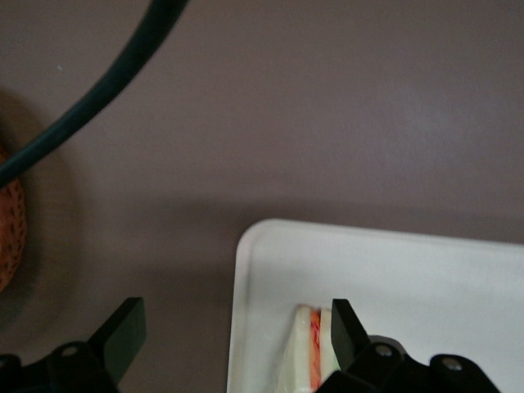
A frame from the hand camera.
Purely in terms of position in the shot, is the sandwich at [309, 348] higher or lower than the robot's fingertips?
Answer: The sandwich at [309, 348] is lower in the shot.
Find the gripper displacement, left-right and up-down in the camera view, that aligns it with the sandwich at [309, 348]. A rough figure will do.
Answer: 5 cm to the right and 9 cm down, roughly.
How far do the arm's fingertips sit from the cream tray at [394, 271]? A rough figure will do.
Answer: About 16 cm from the cream tray at [394, 271].
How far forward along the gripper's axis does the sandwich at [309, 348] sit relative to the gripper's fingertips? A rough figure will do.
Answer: Approximately 9 cm.
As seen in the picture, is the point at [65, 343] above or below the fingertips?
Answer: In the picture, the point at [65, 343] is below the fingertips.
